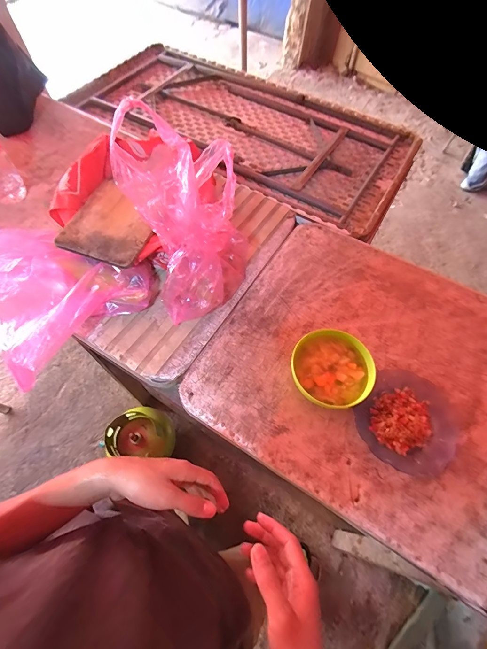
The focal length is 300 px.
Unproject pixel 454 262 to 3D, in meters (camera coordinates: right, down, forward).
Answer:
(1.237, -0.362, 1.768)

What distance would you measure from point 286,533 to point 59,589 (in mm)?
226

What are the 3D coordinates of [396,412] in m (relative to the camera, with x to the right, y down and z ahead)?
(0.289, 0.166, 0.568)

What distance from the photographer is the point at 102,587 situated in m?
0.270

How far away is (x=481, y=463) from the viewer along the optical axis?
0.544m

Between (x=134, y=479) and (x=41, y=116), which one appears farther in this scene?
(x=41, y=116)

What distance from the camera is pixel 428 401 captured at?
59.5cm

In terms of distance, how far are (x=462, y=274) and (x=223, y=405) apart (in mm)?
1769

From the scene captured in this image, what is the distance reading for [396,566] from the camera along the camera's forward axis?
27.59 inches

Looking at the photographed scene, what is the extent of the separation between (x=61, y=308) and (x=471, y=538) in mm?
810

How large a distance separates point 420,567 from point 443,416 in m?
0.252

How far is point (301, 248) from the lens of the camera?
0.773m

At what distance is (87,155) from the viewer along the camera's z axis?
0.652 meters

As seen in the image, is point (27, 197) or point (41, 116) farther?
point (41, 116)

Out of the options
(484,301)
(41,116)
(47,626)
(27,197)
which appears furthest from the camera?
(41,116)

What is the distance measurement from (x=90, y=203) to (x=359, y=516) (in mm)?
801

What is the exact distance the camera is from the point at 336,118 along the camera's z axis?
111.4 cm

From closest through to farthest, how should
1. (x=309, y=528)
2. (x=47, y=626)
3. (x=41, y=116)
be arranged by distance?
(x=47, y=626) < (x=41, y=116) < (x=309, y=528)

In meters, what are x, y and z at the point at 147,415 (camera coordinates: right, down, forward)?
(-0.372, 0.352, 1.169)

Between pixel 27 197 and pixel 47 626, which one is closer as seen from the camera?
pixel 47 626

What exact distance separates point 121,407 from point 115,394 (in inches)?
3.24

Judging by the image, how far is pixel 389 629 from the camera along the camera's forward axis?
1.024 meters

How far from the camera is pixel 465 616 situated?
3.397ft
